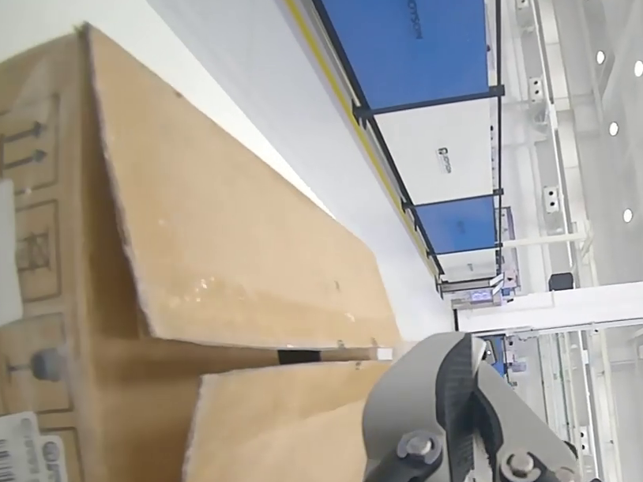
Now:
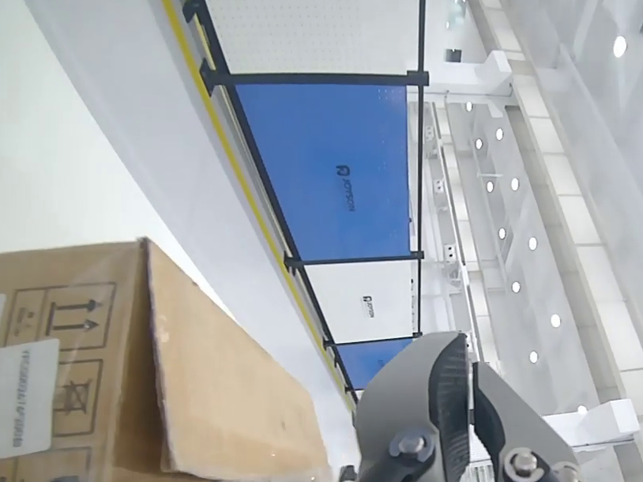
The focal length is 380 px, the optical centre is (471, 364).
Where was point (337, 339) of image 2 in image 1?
[415, 200]
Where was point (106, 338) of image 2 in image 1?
[57, 170]
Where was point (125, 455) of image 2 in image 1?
[110, 320]
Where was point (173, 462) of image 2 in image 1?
[151, 327]
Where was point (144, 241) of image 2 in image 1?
[85, 29]
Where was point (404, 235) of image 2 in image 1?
[481, 69]
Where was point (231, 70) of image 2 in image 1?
out of view
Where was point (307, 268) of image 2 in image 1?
[378, 118]
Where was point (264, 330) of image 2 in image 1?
[339, 194]
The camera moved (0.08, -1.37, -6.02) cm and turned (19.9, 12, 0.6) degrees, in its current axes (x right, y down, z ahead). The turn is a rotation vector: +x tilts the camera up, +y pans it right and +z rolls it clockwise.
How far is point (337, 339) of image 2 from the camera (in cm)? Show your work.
Same point in image 1: (415, 200)
Lens distortion: small
Without the rotation = (415, 200) rotated by (-19.9, -12, -0.6) degrees = (336, 338)
Parallax in x = 336 - 337 = -1 px, too small to triangulate
Depth by eye ≈ 404.5 cm
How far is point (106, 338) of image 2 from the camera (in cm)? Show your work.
Same point in image 1: (57, 170)
Lens distortion: too large to triangulate
Depth by eye ≈ 15.6 cm
